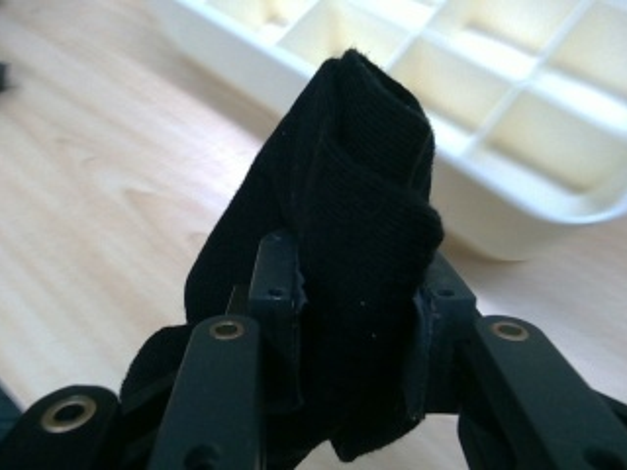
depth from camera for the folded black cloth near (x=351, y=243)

Around 8 centimetres.

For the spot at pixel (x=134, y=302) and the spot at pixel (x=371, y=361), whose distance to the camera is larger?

The spot at pixel (x=134, y=302).

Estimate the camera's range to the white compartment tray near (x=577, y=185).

Around 22 centimetres.

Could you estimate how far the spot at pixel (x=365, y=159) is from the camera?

Around 8 centimetres.

